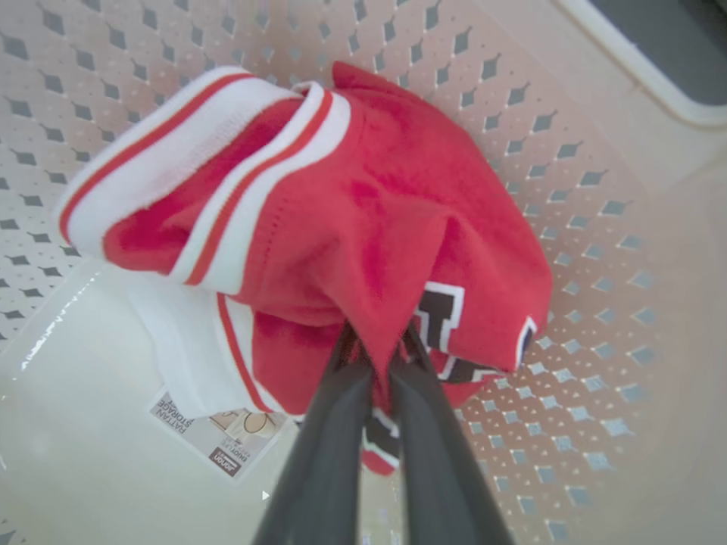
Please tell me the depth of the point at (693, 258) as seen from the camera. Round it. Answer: 10 cm.
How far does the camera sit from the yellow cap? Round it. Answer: I can't see the yellow cap here.
